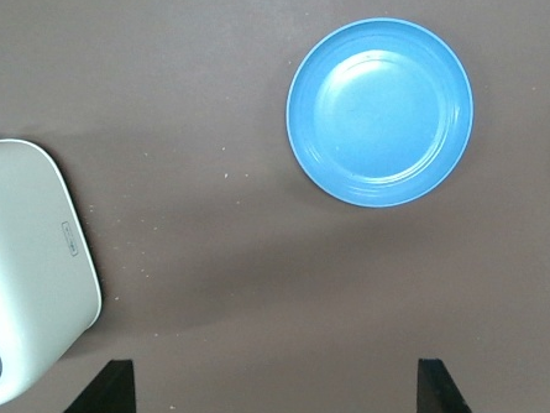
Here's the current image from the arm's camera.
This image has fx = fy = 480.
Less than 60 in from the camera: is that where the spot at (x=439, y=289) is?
yep

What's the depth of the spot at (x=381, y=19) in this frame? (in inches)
18.6 in

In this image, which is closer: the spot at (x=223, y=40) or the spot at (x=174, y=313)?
the spot at (x=223, y=40)

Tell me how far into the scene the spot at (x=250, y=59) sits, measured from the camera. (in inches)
20.1 in

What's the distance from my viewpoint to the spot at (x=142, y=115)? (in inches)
20.8 in

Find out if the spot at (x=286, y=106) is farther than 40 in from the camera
nope

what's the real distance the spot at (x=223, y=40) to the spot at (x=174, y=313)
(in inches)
12.6 in

